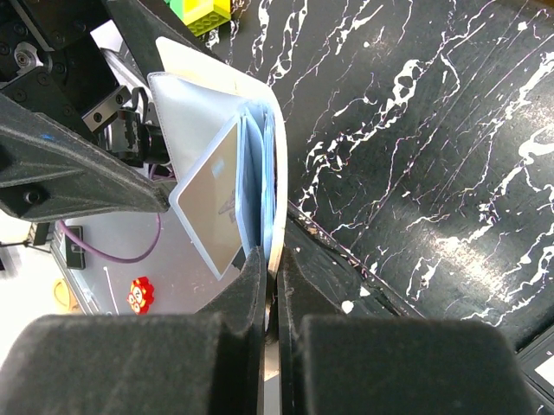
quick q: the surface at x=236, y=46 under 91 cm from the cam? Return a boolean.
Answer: true
